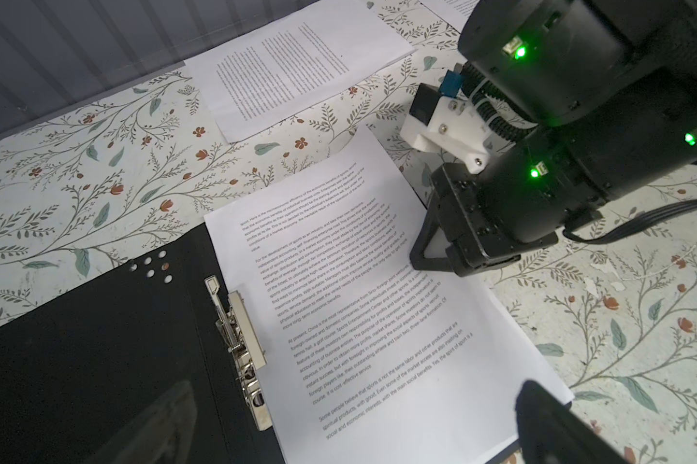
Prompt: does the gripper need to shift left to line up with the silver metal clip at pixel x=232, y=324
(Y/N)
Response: Y.

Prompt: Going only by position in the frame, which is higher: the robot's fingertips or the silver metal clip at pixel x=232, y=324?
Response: The silver metal clip at pixel x=232, y=324.

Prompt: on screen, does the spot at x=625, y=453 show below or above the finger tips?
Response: Below.

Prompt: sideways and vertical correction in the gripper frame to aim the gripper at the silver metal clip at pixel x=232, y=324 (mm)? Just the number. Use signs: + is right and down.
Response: [-108, 130]

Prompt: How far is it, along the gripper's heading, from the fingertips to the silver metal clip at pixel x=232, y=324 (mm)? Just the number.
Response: 165

